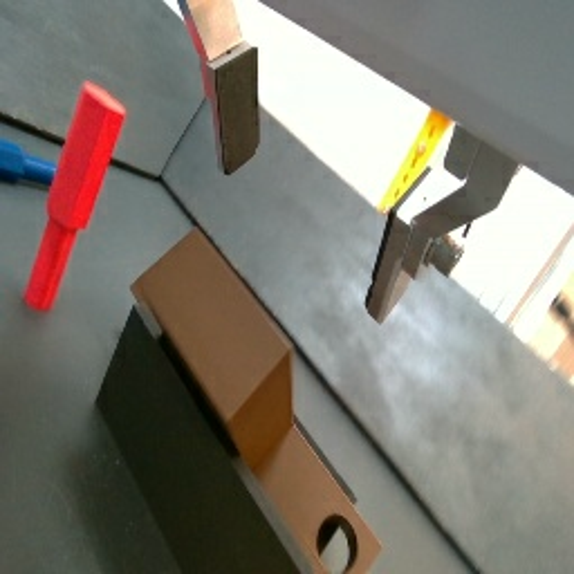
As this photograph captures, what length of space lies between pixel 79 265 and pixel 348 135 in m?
0.745

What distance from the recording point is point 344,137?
2.881 feet

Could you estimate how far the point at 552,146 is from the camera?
0.058 metres

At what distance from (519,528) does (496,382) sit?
107 mm

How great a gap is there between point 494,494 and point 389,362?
0.426 ft

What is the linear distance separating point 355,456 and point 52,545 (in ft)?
0.796

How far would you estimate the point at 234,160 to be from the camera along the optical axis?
0.155 meters

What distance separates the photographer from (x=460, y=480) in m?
0.327

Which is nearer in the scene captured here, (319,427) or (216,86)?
(216,86)

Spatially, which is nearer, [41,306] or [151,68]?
[41,306]

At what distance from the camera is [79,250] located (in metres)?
0.269

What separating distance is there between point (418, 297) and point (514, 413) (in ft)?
0.434

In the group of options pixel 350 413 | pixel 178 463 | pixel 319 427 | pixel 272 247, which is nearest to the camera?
pixel 178 463

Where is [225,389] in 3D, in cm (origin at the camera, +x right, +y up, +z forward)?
(-1.9, -2.6, 12.0)

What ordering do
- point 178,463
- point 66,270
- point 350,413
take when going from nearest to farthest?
point 178,463 → point 66,270 → point 350,413

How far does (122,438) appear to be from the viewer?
0.173 m

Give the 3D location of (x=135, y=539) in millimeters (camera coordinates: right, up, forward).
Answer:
(-62, -80, 149)

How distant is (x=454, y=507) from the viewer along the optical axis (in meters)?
0.317

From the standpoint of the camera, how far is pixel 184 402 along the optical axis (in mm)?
153

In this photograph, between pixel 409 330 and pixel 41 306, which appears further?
pixel 409 330

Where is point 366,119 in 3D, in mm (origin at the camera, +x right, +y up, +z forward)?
(207, 305, 838)

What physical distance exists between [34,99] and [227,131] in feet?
1.049

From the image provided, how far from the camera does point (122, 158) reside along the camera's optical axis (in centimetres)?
43.9
